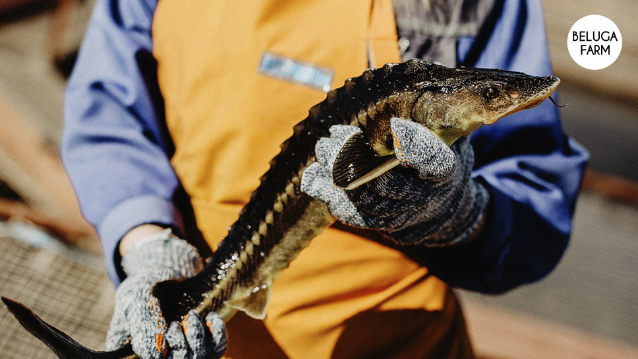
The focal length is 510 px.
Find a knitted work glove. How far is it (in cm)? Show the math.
Location: (405, 187)
Edges: (304, 171), (487, 200)
Span in the image = sqrt((487 - 304)^2 + (200 - 171)^2) = 185 px
True span ≈ 15.1 cm
Distance from the camera = focal length * true span / span in the image = 510 * 15.1 / 185 = 41.6 cm
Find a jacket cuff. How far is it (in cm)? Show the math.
Location: (130, 221)
Edges: (103, 252), (166, 200)
Span in the image = sqrt((166 - 103)^2 + (252 - 200)^2) = 82 px
True span ≈ 8.2 cm
Distance from the camera = focal length * true span / span in the image = 510 * 8.2 / 82 = 51.0 cm
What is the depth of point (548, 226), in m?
0.543
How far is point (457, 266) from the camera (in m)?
0.519
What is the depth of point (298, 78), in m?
0.489
